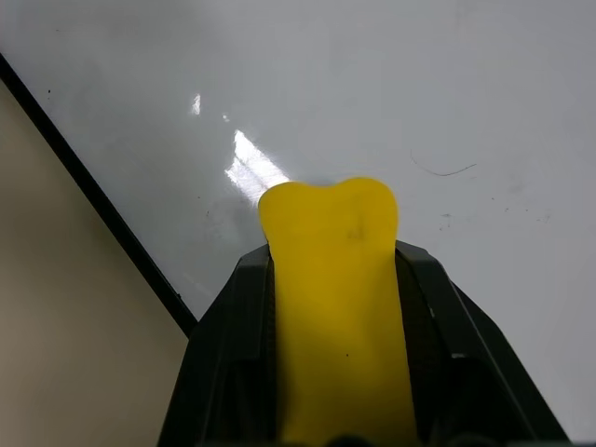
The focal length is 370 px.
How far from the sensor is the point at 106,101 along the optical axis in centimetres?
11.8

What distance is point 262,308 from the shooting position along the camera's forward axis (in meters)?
0.07

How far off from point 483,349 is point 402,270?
24mm

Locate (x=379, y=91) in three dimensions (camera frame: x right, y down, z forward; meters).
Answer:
(0.029, -0.044, 0.123)

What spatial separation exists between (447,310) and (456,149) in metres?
0.07

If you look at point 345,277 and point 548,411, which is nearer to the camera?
point 548,411

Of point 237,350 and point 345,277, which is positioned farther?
point 345,277

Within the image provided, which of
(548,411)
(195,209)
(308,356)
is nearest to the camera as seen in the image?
(548,411)

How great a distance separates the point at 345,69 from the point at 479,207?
0.06m

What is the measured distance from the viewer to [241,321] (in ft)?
0.22

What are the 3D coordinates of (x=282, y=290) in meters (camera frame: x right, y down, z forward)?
(-0.002, 0.015, 0.084)

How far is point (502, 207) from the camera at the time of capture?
0.382ft

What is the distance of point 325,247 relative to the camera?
0.289ft

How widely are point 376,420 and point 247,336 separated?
3.2cm

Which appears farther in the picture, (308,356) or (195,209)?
(195,209)

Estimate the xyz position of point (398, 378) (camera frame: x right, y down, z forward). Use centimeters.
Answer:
(2.2, 3.2, 7.6)

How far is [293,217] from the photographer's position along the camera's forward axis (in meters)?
0.09

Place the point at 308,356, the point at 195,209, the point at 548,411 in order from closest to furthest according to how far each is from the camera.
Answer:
1. the point at 548,411
2. the point at 308,356
3. the point at 195,209

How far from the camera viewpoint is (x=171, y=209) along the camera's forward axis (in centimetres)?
11.1

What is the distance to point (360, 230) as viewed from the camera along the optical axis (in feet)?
0.29

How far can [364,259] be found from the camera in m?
0.09

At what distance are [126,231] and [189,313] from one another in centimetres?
3.1

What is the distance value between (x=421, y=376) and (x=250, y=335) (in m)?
0.03
